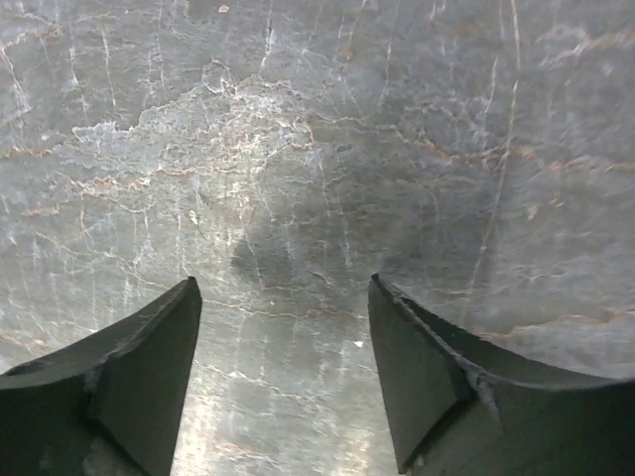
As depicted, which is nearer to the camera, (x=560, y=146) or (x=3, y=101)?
(x=560, y=146)

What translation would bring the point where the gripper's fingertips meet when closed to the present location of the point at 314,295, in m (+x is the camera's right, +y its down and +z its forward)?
(0.011, 0.004, 0.014)

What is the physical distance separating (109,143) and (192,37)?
0.173 ft

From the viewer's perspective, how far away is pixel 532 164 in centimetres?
13.8

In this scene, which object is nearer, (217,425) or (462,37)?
(462,37)

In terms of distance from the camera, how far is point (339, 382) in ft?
0.561

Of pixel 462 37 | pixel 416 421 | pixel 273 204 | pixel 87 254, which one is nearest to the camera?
pixel 416 421

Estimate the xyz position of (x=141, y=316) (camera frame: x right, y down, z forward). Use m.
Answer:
(-0.044, 0.020, 0.103)

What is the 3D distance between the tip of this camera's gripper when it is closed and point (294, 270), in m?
0.014

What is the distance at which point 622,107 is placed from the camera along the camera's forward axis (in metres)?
0.130

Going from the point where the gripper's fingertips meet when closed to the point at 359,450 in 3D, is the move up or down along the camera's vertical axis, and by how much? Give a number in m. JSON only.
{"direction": "down", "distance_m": 0.071}

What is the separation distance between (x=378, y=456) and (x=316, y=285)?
78mm

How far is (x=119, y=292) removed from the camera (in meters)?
0.179

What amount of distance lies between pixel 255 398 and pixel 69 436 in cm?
12.8

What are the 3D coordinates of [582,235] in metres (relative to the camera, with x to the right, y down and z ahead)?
(0.084, -0.001, 0.141)

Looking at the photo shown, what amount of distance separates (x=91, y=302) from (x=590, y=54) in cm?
20.4

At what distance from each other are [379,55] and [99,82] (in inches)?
4.07

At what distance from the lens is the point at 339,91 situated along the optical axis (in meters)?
0.142

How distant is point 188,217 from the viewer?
0.164m

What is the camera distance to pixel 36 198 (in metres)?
0.175

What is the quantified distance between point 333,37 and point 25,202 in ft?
0.477

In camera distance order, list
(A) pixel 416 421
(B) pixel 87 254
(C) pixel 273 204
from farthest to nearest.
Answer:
(B) pixel 87 254 > (C) pixel 273 204 > (A) pixel 416 421

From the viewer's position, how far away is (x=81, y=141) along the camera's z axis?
164 mm

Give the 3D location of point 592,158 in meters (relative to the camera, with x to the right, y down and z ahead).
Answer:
(0.083, -0.024, 0.135)

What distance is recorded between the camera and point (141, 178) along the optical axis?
0.163 metres

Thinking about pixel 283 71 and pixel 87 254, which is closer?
pixel 283 71

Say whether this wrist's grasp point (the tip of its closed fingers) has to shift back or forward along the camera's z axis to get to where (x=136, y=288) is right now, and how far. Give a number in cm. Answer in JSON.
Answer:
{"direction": "forward", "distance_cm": 2.8}
